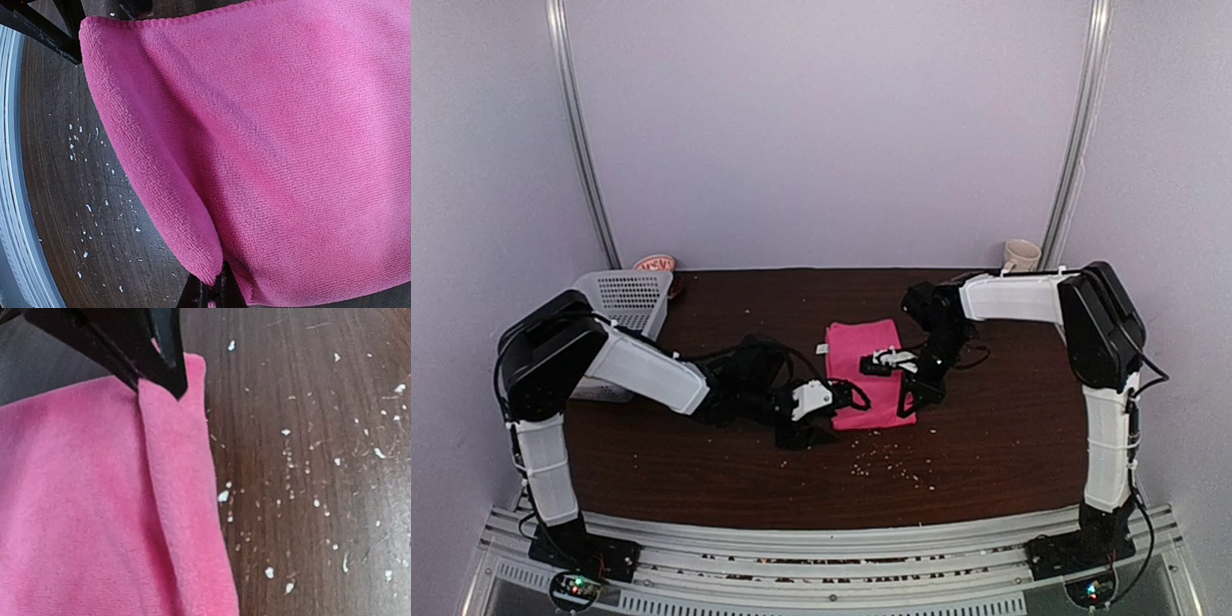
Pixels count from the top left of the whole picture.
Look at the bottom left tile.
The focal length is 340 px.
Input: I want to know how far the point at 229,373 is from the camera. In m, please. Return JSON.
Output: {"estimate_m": 0.192}
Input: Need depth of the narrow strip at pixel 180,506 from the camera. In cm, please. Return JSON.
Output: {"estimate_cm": 11.7}
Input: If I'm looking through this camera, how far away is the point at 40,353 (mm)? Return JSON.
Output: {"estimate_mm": 262}
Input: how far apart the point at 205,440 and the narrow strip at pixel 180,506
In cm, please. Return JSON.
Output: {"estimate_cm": 4.6}
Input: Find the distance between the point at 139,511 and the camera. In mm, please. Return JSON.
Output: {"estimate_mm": 137}
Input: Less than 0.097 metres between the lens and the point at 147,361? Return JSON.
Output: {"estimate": false}
